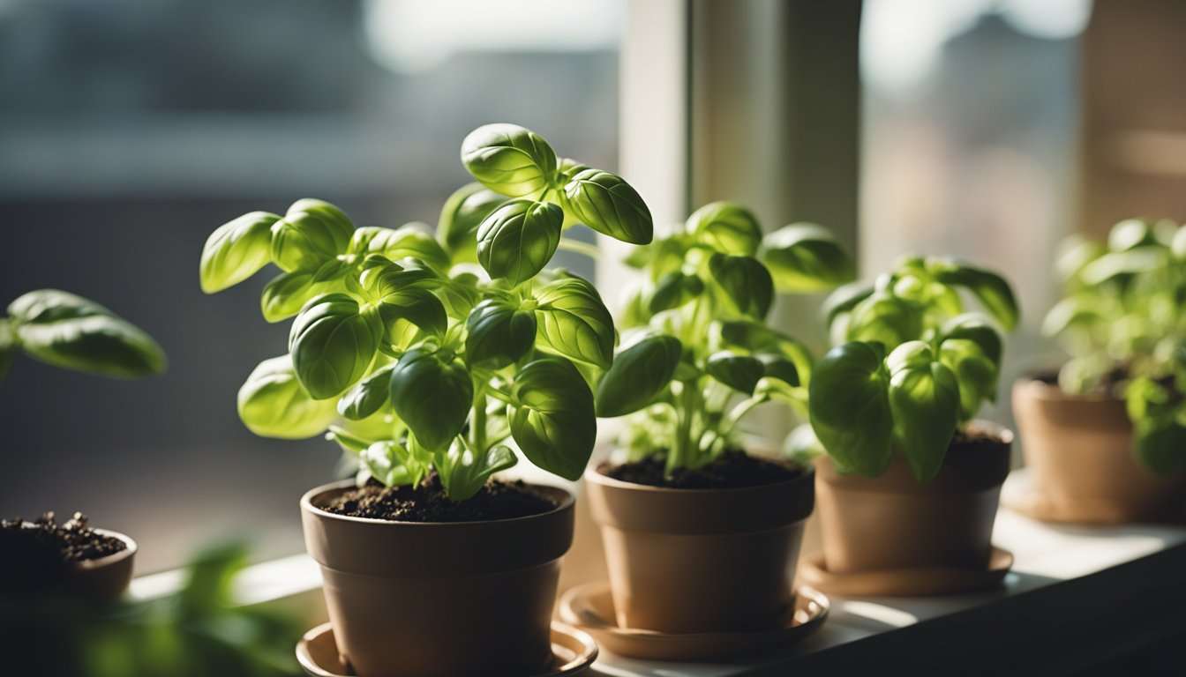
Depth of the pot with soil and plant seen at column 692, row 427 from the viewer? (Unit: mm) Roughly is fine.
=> 730 mm
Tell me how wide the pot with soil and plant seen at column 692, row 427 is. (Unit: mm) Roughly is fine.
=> 97 mm
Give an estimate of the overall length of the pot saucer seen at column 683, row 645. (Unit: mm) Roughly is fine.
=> 116 mm
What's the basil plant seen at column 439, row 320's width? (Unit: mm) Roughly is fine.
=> 171 mm
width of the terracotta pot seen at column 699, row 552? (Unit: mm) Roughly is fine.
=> 85 mm
